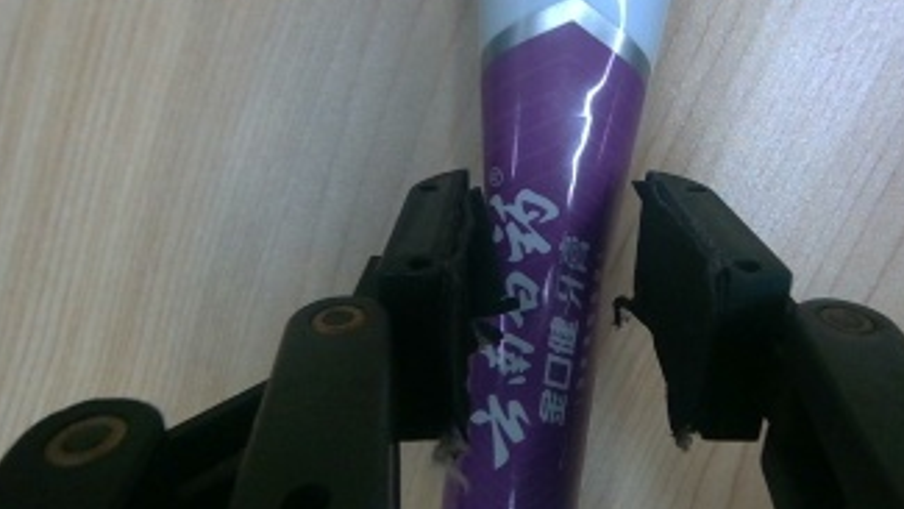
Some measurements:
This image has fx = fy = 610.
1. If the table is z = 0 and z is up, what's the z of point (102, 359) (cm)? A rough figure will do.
0 centimetres.
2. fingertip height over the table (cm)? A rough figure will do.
2 centimetres.
